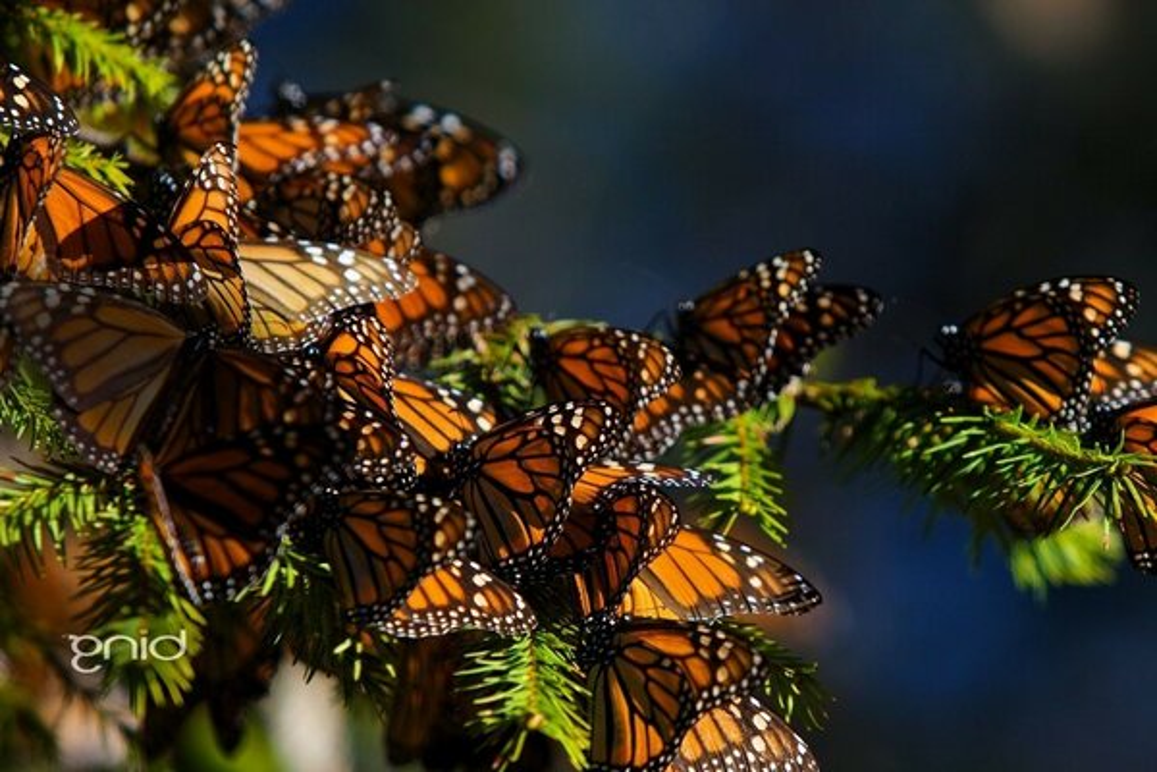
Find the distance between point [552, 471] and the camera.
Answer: 52.2 cm
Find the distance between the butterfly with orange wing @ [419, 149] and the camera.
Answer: 63.7 cm
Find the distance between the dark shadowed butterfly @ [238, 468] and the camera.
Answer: 47.4 cm
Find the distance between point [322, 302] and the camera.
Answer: 52.6 cm
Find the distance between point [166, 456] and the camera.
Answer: 48.4 cm
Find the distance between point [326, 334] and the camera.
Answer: 53.0 cm
